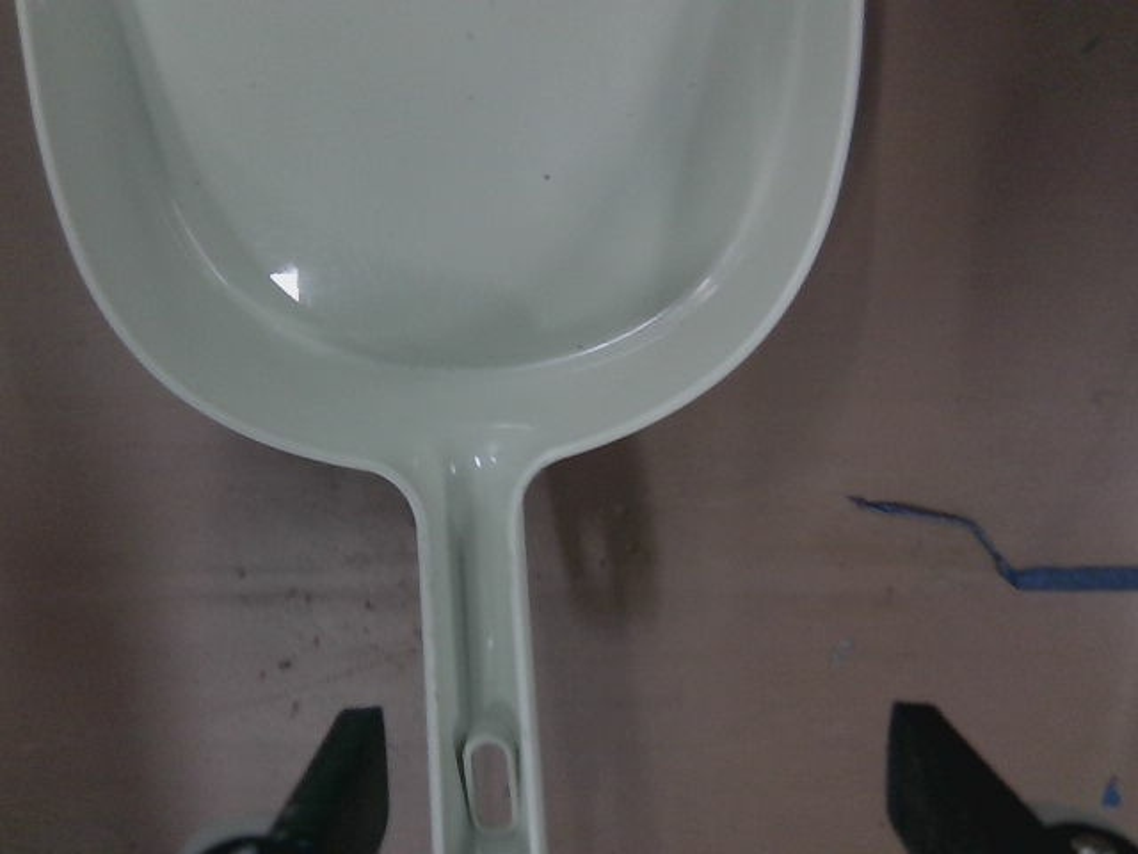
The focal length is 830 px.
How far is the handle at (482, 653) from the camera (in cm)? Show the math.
Real size ~ 2.9 cm
Opposite edges: (426, 656), (530, 651)
Size in pixels = sqrt((530 - 426)**2 + (656 - 651)**2) = 104 px
Depth = focal length * real size / size in pixels = 830 * 2.9 / 104 = 23.1 cm
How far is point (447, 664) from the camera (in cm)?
23.2
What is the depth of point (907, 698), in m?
0.321
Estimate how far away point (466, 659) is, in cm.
23.4
